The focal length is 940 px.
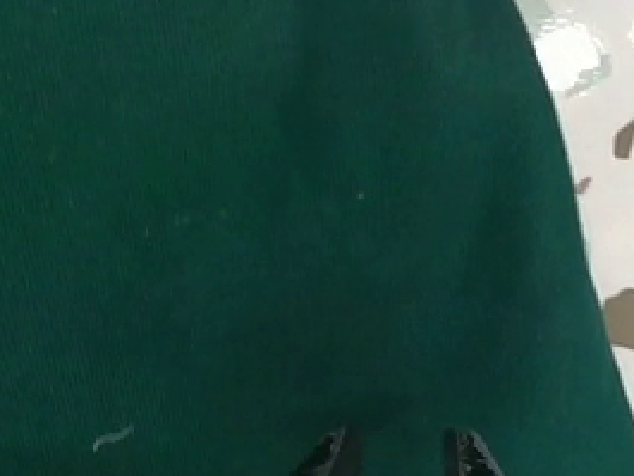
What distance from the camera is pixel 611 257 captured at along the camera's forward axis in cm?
22.6

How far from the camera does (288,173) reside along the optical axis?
168 mm

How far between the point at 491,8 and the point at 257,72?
0.050 metres

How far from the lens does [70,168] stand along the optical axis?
6.04 inches

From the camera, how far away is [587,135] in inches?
8.48

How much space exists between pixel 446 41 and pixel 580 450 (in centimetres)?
8.7

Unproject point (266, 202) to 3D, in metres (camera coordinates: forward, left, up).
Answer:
(0.167, 0.008, 0.006)

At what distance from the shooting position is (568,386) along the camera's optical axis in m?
0.183

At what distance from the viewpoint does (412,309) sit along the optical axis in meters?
0.174

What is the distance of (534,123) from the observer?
18.2 cm

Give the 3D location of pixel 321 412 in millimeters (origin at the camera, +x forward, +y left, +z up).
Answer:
(171, -1, -32)

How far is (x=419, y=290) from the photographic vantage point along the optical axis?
0.573ft

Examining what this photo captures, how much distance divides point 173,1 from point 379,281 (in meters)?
0.060

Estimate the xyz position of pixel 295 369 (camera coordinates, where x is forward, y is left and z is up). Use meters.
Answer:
(0.170, 0.004, -0.024)

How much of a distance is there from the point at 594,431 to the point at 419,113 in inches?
2.97

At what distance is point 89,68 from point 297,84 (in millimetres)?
34

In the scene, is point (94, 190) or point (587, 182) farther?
point (587, 182)

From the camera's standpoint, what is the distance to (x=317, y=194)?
17.0cm

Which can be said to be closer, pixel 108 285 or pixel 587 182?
pixel 108 285

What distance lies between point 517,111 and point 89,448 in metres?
0.099
